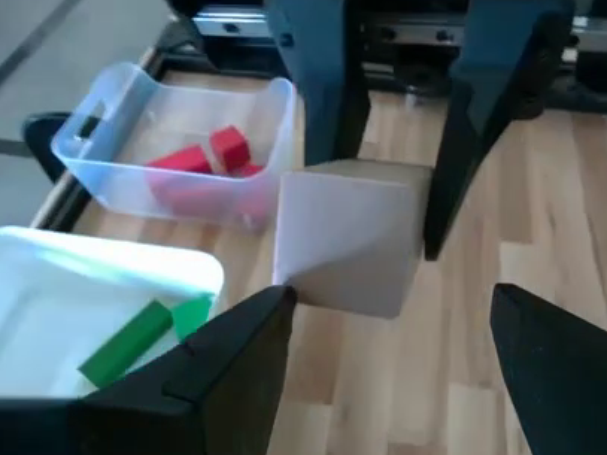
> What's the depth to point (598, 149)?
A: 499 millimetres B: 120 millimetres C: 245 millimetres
A: 499 millimetres
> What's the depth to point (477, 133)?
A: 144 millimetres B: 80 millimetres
A: 144 millimetres
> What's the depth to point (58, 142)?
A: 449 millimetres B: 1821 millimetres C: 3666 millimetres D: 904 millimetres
A: 449 millimetres
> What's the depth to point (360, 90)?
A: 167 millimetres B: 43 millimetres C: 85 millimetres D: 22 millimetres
A: 167 millimetres
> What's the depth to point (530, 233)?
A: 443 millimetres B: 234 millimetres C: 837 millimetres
A: 443 millimetres
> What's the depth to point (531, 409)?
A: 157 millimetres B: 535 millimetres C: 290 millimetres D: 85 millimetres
D: 85 millimetres
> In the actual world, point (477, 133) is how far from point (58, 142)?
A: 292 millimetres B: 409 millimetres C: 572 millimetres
B: 409 millimetres
